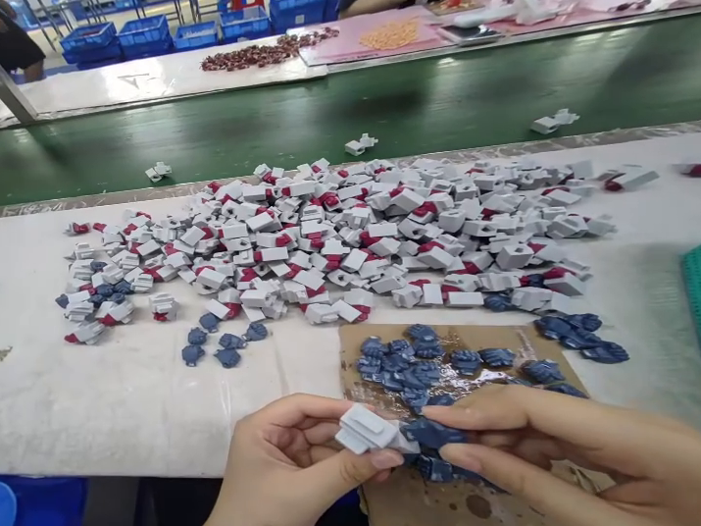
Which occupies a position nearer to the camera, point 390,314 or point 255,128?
point 390,314

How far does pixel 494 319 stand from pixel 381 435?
210 mm

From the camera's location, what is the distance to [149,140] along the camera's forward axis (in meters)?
0.600

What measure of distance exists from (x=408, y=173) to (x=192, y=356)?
13.60 inches

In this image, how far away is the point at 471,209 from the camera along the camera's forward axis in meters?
0.362

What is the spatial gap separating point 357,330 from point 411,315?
5.3 centimetres

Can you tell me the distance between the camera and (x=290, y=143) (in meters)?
0.761

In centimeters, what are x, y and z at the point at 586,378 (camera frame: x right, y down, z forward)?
(15.8, 11.4, 31.4)

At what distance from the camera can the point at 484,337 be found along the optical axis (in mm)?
318

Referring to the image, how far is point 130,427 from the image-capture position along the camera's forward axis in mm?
195

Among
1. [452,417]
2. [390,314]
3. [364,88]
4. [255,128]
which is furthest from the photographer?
[364,88]

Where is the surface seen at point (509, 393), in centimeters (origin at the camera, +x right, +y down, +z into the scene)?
(5.8, 7.1, 16.0)

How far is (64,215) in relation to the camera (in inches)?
13.40

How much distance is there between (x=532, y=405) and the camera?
0.153 metres

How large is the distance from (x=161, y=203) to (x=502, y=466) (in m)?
0.435

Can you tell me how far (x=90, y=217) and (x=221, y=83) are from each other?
0.531 meters

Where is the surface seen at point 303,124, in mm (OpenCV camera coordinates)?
(-108, -419, 750)

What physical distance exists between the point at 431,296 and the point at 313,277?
104mm

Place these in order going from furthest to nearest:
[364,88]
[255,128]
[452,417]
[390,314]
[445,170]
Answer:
[364,88] > [255,128] > [445,170] > [390,314] > [452,417]

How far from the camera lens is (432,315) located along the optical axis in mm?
329

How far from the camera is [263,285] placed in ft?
0.893

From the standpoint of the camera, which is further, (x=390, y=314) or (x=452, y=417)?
(x=390, y=314)
